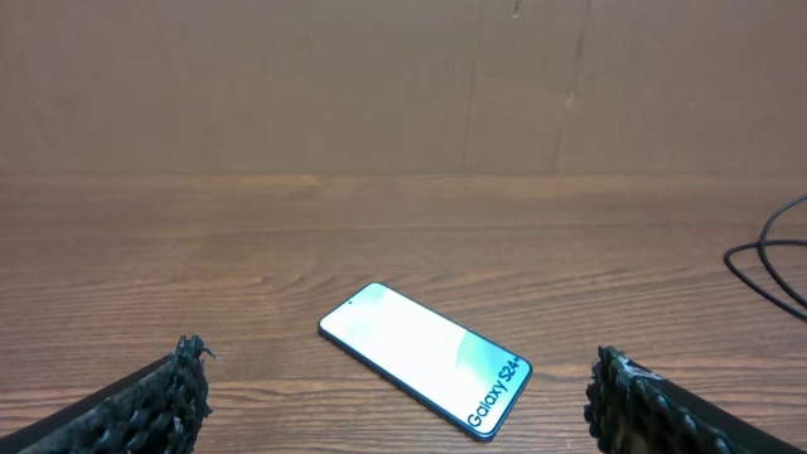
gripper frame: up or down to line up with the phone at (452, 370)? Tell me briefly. The gripper should go down.
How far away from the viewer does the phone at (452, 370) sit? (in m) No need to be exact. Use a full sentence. The range from the camera to the phone at (452, 370) is 0.30 m.
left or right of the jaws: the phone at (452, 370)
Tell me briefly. Measured against the claw, the phone at (452, 370) lies right.
